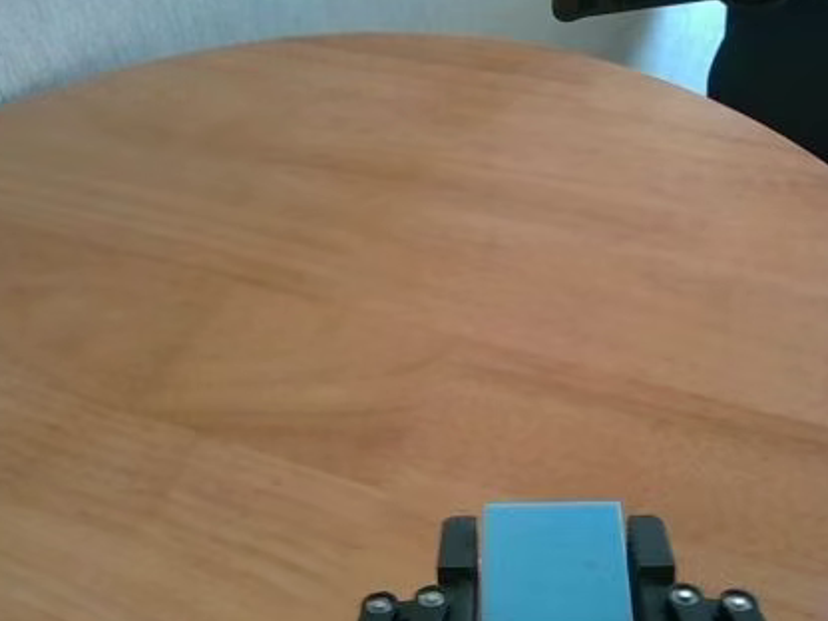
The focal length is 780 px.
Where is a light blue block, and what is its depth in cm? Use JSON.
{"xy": [556, 610], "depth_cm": 15.0}
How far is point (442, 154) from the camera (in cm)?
40.6
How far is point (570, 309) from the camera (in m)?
0.331
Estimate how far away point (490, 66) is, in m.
0.462
